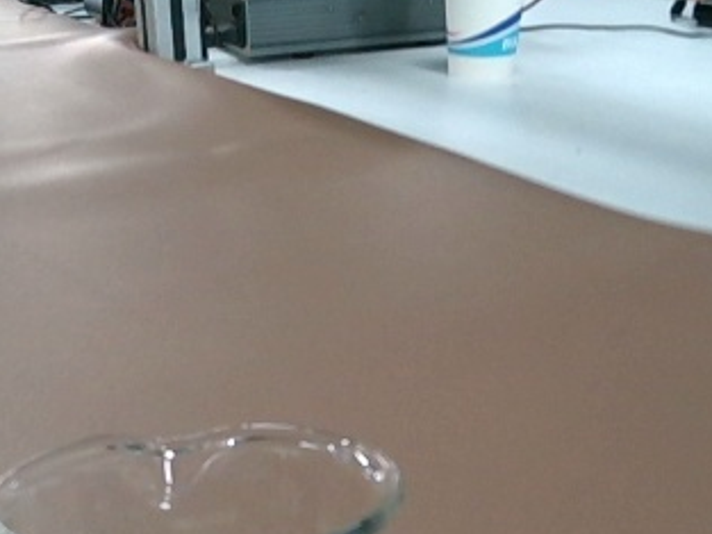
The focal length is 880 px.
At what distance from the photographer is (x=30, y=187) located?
43.0 cm

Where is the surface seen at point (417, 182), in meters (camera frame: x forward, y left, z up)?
(0.428, -0.029, 0.041)

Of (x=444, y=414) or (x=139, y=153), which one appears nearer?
(x=444, y=414)

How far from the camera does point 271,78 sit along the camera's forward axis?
28.32 inches

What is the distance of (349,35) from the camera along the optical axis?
80.3cm

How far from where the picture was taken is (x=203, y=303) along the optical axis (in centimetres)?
31.1

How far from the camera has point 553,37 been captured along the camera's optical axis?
2.861 ft

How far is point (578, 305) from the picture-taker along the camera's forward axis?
30.8cm

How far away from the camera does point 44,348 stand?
27.9cm

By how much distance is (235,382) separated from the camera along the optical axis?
26.2cm

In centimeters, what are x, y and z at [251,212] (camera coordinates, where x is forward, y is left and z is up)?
(39.4, 4.7, 2.4)

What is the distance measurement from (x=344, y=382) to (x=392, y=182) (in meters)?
0.183

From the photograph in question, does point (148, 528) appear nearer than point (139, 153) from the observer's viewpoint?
Yes

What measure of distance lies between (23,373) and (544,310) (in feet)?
0.564

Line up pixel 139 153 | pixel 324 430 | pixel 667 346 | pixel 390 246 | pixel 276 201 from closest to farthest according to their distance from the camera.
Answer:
pixel 324 430, pixel 667 346, pixel 390 246, pixel 276 201, pixel 139 153

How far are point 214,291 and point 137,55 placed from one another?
0.470 meters

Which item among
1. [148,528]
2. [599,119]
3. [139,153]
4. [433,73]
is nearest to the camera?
[148,528]

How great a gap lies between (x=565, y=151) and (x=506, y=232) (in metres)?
0.170

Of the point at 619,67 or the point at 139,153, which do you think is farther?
the point at 619,67

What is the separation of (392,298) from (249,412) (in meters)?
0.084

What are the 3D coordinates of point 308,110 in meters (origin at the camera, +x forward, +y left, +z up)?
(0.561, 0.031, 0.100)

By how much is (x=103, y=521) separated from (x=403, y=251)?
238 millimetres

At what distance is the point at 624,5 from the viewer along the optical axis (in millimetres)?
1059
